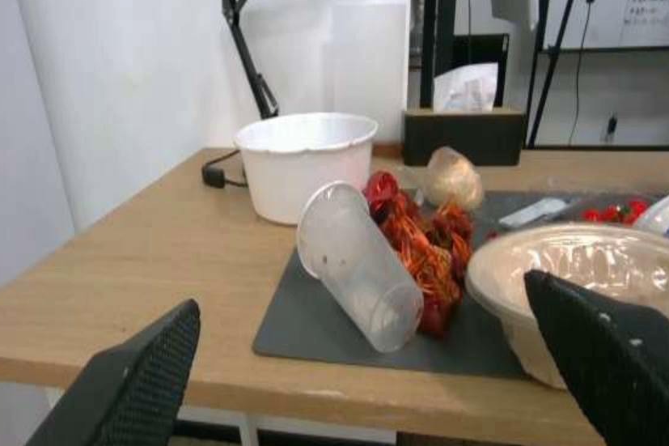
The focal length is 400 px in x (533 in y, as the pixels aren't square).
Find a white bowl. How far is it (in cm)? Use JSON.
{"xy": [306, 163], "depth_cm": 52.4}
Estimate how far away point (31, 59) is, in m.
0.919
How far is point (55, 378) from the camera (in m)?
0.354
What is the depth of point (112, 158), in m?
1.011
